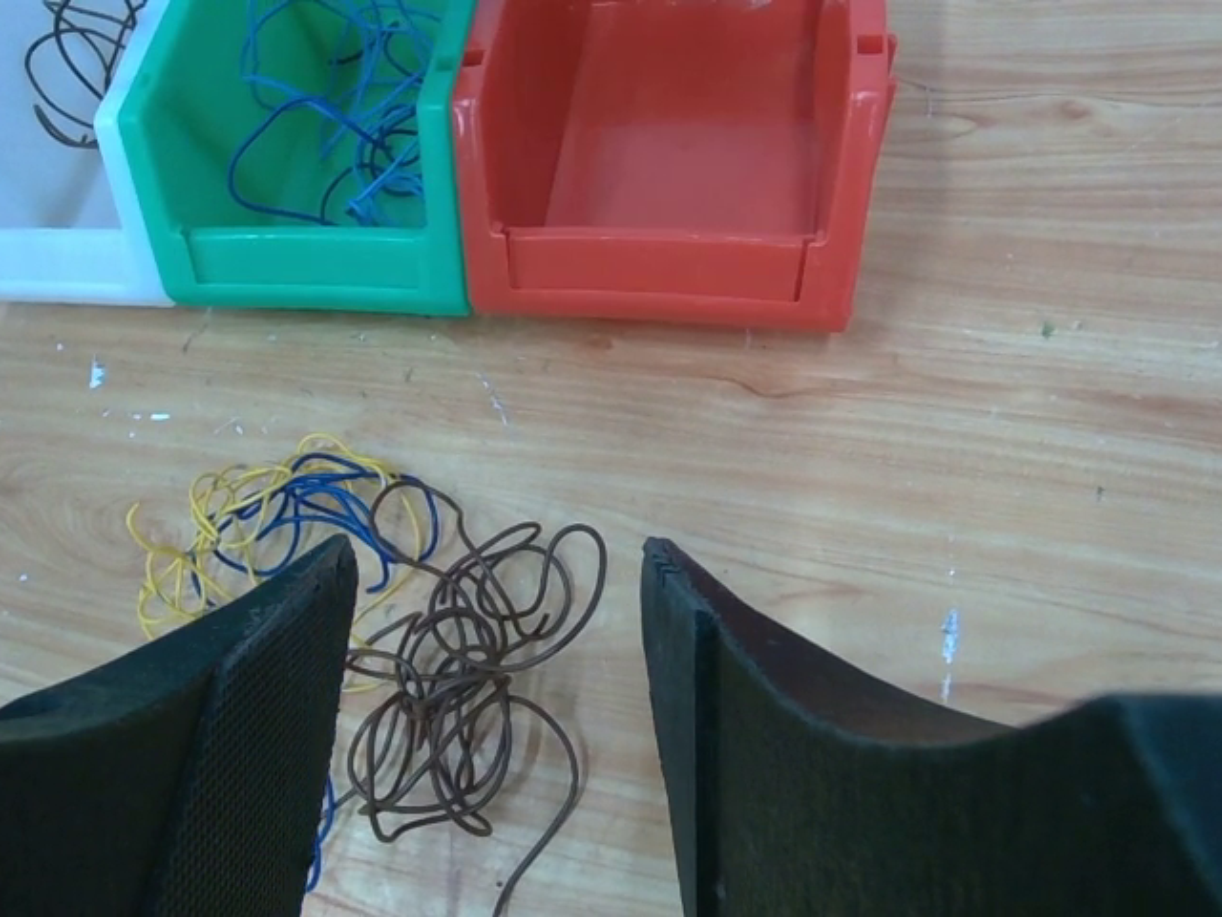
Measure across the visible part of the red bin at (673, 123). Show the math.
True size ≈ 12.0 cm
Opposite edges: (457, 166), (875, 166)
Size in pixels = 875 - 457 = 418 px
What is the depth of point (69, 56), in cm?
38.2
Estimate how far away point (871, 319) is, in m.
0.272
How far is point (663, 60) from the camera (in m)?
0.333
